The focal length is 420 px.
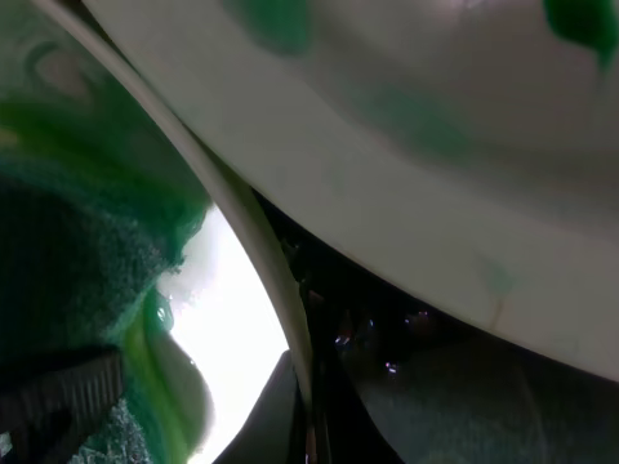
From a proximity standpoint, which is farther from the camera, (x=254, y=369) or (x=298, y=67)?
(x=254, y=369)

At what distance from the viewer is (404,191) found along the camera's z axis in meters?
0.07

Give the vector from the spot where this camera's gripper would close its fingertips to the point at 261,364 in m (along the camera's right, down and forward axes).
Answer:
(-0.010, -0.002, 0.009)

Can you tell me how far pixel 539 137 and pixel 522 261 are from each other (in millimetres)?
20

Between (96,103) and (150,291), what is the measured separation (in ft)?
0.16

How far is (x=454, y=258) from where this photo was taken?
72mm

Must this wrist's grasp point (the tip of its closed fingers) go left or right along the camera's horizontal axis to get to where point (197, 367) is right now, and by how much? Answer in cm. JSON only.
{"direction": "left", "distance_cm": 2.8}

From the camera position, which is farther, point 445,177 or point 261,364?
point 261,364

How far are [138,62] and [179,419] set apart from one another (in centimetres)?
10.4

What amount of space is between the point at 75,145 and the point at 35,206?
0.02 m

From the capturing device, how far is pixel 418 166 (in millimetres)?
71

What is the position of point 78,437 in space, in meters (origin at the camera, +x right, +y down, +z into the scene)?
(-0.050, 0.045, 0.090)

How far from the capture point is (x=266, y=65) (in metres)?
0.07

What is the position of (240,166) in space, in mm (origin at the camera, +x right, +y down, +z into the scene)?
(-13, -12, 78)

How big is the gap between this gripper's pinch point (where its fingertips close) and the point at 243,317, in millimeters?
20

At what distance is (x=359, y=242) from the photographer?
0.248 ft

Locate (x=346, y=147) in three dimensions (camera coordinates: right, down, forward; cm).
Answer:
(0.6, -1.5, 7.3)

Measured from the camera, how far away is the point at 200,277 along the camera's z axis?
10.0 centimetres

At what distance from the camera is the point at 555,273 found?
6.9cm

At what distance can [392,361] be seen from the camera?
9.1cm

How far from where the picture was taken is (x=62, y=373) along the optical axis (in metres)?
0.09

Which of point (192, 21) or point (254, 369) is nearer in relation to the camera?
point (192, 21)

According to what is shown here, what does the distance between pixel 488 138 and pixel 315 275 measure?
0.04m
